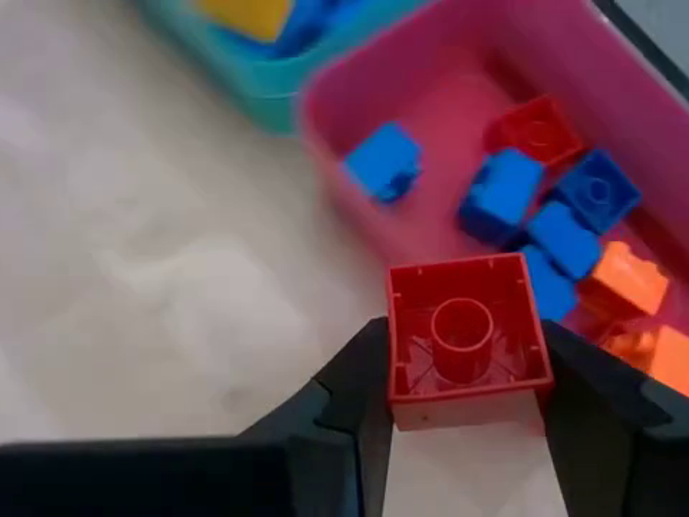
<question>Cropping in from just one edge, from which edge, bottom or top, would the red block at (x=472, y=375) survive longer than the small blue brick at (x=572, y=246)?
Options: bottom | top</question>
<answer>top</answer>
<question>If this photo were turned upside down, would the small blue brick at (x=572, y=246) show up to the left or right of the blue block at (x=382, y=162)?
Options: left | right</question>
<answer>left</answer>
<question>Which of the small blue brick at (x=572, y=246) or the red block at (x=472, y=375) could a straight wire from the camera reach using the shorter length?
Options: the small blue brick | the red block</question>
<answer>the red block</answer>
<question>If the camera were focused on the small blue brick at (x=572, y=246), would switching to the red block at (x=472, y=375) mean focusing farther away?
Options: no | yes</question>
<answer>no</answer>
<question>Viewed upside down, would the red block at (x=472, y=375) look lower in the photo than the blue block at (x=382, y=162)?
Options: yes | no</question>
<answer>no</answer>
